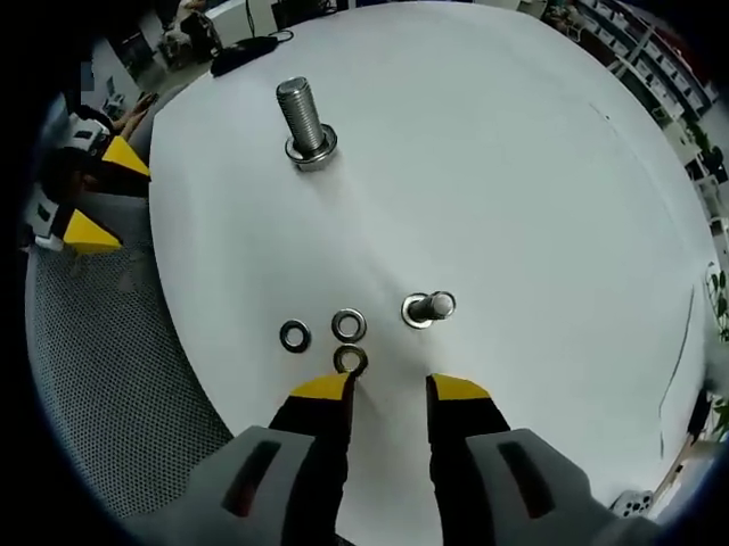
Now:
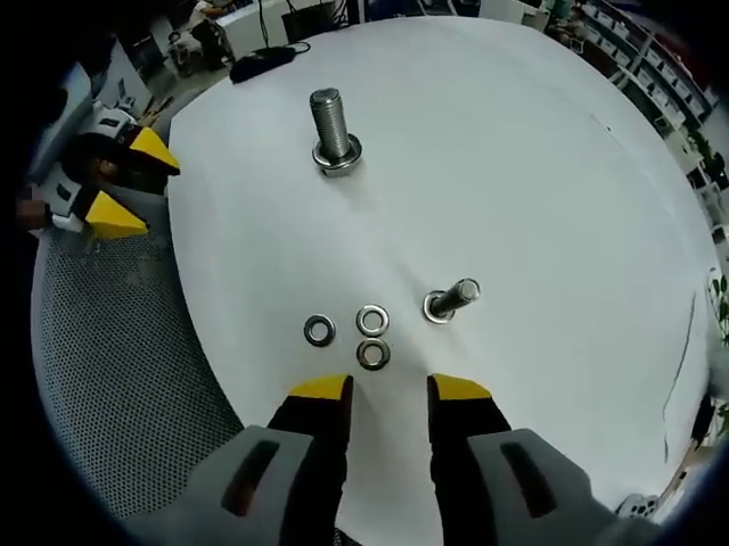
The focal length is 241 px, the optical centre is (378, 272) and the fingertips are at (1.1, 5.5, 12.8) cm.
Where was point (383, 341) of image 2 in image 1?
[359, 346]
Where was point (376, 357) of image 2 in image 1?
[353, 363]
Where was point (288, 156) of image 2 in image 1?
[264, 152]
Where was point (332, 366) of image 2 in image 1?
[309, 372]
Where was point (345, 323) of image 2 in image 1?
[321, 328]
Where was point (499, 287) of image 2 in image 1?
[485, 286]
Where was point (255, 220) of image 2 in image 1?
[231, 222]
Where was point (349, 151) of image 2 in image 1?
[322, 143]
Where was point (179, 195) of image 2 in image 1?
[160, 198]
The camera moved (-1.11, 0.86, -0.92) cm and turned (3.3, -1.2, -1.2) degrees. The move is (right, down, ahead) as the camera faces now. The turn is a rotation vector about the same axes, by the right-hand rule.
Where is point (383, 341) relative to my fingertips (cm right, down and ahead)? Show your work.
Same point in image 1: (359, 346)
Lens distortion: small
With the camera's turn undone = (359, 346) rotated by (-3.3, 1.2, 1.2) degrees = (362, 361)
Shift in x = 362 - 383 = -21 px
Pixels from centre = 362 - 378 = -16 px
Depth = (focal length * move right - pixels from centre * move ahead) / shift = (241 * (-1.11) - (-16) * (-0.92)) / (-21) = (-267.51 - 14.72) / (-21) = -282.23 / (-21) = 13.4 cm
Right of the camera = (x - centre x) * depth / focal length = (383 - 378) * 13.4 / 241 = 0.3 cm
Down from the camera = (y - centre y) * depth / focal length = (341 - 272) * 13.4 / 241 = 3.8 cm
Offset = (right, down, depth) - fingertips = (0.3, 3.8, 13.4) - (1.1, 5.5, 12.8) = (-0.8, -1.7, 0.6) cm
If I closed now, would that point be between the fingertips? maybe
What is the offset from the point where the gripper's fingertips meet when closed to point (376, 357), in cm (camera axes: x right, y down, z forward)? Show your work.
Same point in image 1: (353, 363)
Lens distortion: small
With the camera's turn undone = (353, 363) rotated by (-3.3, 1.2, 1.2) degrees = (355, 379)
Shift in y = 379 - 357 = 22 px
Pixels from centre = 379 - 272 = 107 px
Depth = (focal length * move down - pixels from centre * move ahead) / shift = (241 * 0.86 - 107 * (-0.92)) / 22 = (207.26 - (-98.44)) / 22 = 305.7 / 22 = 13.9 cm
Right of the camera ≈ -0.1 cm
Down from the camera ≈ 5.2 cm
Offset = (right, down, depth) - fingertips = (-0.1, 5.2, 13.9) - (1.1, 5.5, 12.8) = (-1.2, -0.3, 1.1) cm
If I closed now, would that point be between the fingertips? maybe
